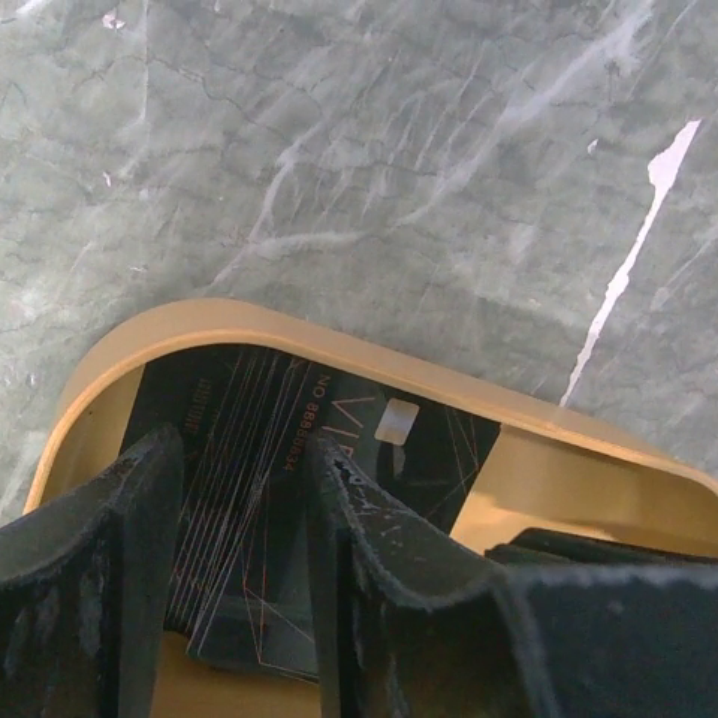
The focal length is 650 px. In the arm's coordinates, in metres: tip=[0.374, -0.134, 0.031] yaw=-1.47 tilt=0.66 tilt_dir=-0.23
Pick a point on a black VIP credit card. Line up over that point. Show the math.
Black VIP credit card: at (249, 397)
Where the gripper would land: (237, 431)
Gap right in the image ~ 0.003 m
Gap up in the image ~ 0.009 m
Image right, in the arm's axes = (cos(yaw), sin(yaw)) = (cos(-1.47), sin(-1.47)) = (0.101, -0.995)
Image up, in the arm's axes = (-sin(yaw), cos(yaw)) = (0.995, 0.101)
Move = gap right * image right + gap up * image up = 0.003 * (0.101, -0.995) + 0.009 * (0.995, 0.101) = (0.009, -0.002) m
Goal = tip + move = (0.374, -0.134) + (0.009, -0.002) = (0.383, -0.136) m
Length of the move = sqrt(0.009**2 + (-0.002)**2) = 0.009 m
Lined up before the move (within 0.02 m)? 0.009 < 0.02, so yes
